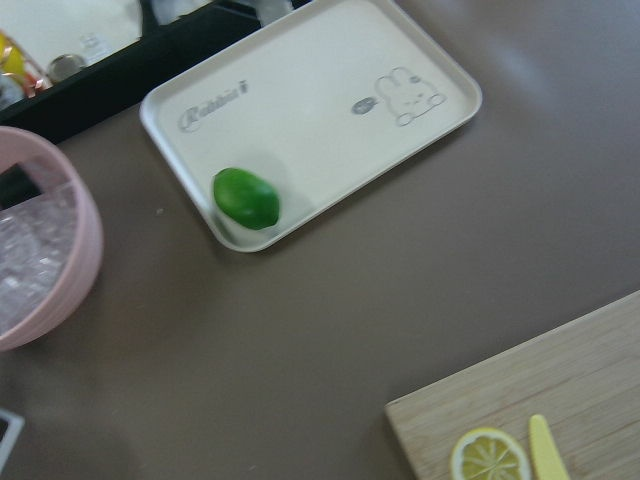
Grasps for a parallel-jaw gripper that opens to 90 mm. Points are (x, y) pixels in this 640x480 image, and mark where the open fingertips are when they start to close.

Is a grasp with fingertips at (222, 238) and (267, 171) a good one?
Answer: Yes

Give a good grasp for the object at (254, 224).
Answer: [[230, 236], [262, 175]]

